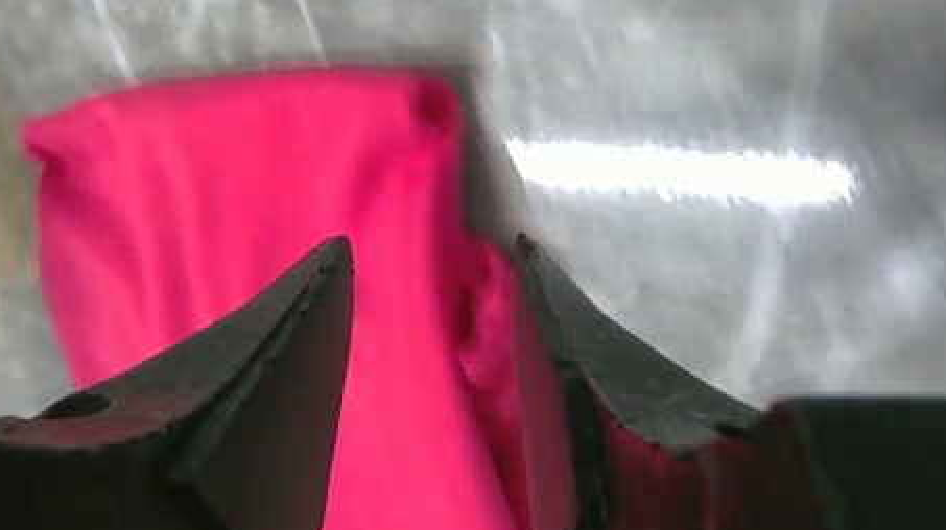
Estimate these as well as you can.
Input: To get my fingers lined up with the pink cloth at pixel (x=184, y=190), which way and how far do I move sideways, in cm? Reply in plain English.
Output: Looks like 8.7 centimetres to the left.
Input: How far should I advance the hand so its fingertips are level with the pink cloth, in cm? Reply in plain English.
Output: Looks like 8.5 centimetres.
